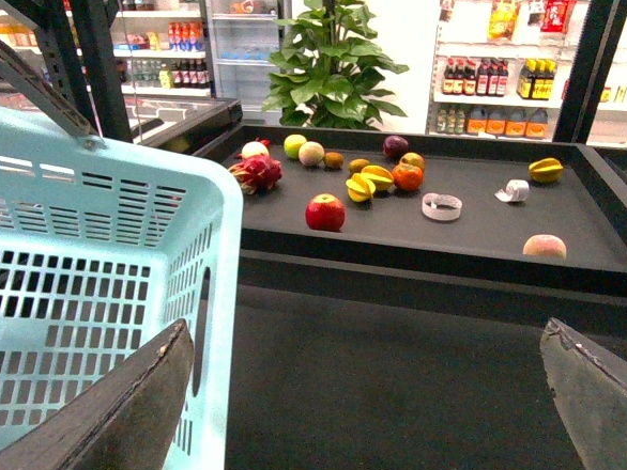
Q1. If you measured from the camera, would the mango seen at [547, 168] or the red apple seen at [324, 212] be closer? Format: JSON
A1. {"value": "red apple"}

Q2. delta depth the dragon fruit seen at [256, 172] vs the basket seen at [96, 293]? In millimetres, please. Format: JSON
A2. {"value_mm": 716}

Q3. Now determine: the spot at pixel [285, 454] or the spot at pixel [592, 388], which is farther from the camera? Format: JSON
A3. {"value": "spot at pixel [285, 454]"}

Q4. Say which is nearer to the lens: the spot at pixel [274, 385] or the spot at pixel [215, 467]. Format: JSON
A4. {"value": "spot at pixel [215, 467]"}

Q5. Is the spot at pixel [205, 238] more distant from the camera than 600 mm? Format: JSON
A5. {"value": false}

Q6. Tell me the distance between the camera and the spot at pixel [361, 346]. In millimetres, please. Format: JSON
A6. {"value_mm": 683}

Q7. Estimate the true distance between the basket seen at [96, 293] and the dragon fruit seen at [256, 172]. In millimetres, please. Format: JSON
A7. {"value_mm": 758}

